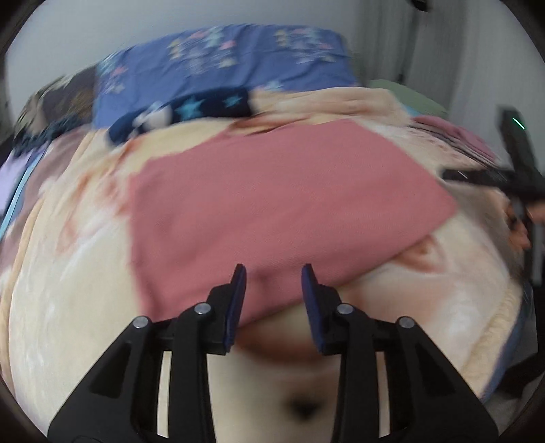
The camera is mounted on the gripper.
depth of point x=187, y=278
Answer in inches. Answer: 5.9 inches.
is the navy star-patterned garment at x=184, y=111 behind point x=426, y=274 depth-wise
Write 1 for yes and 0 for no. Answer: 1
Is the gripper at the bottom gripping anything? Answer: No, its fingers look open
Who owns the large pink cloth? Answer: The photo can't tell us who owns it.
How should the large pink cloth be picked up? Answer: Pinch an edge or corner gently
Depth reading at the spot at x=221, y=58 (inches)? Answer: 31.9 inches.
